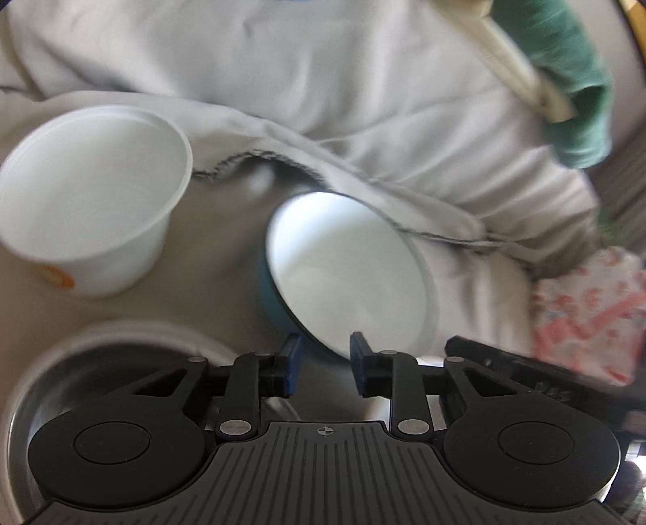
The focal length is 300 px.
The distance from the camera to the surface at (274, 87) is 312 millimeters.
The distance from the camera to the surface at (320, 181) is 326 millimeters.
The distance from the camera to the surface at (291, 146) is 322 millimeters.
The distance from the camera to the surface at (258, 339) is 220 millimeters.
The distance from the camera to the surface at (424, 409) is 66 millimeters.
